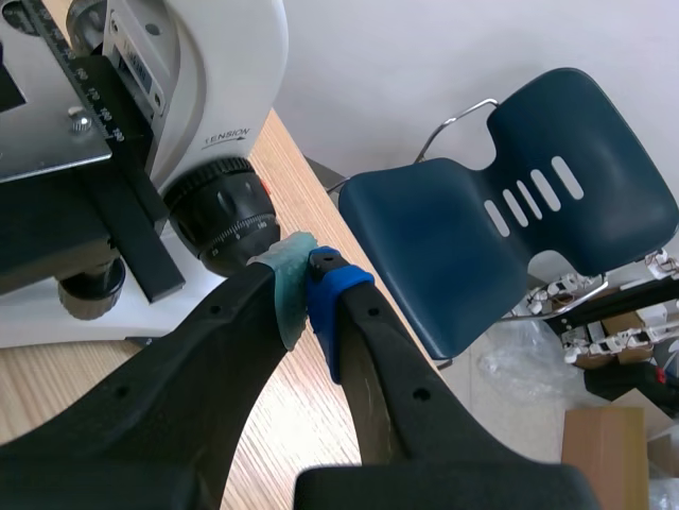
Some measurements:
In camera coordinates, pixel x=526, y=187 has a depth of 1.02 m.
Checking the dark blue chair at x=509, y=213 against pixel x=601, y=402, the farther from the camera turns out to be pixel x=601, y=402.
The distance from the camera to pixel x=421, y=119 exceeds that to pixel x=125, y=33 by 0.98 m.
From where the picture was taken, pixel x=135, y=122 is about 0.19 m away.
